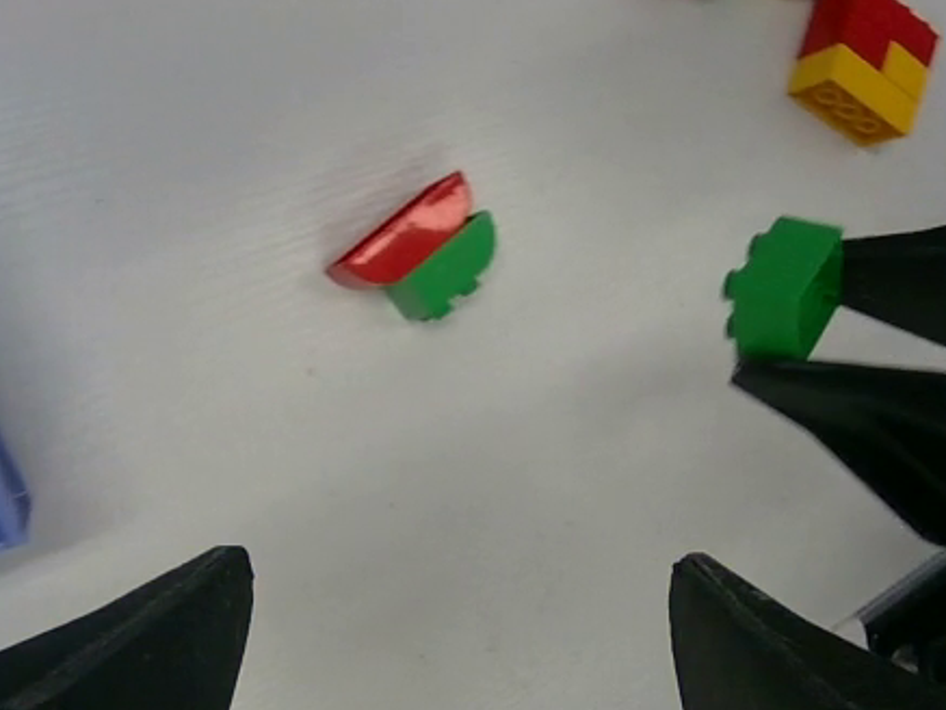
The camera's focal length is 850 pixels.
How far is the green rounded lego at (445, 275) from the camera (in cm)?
35.0
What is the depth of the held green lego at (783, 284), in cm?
23.5
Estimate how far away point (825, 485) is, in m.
0.489
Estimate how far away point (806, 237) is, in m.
0.229
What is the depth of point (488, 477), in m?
0.395
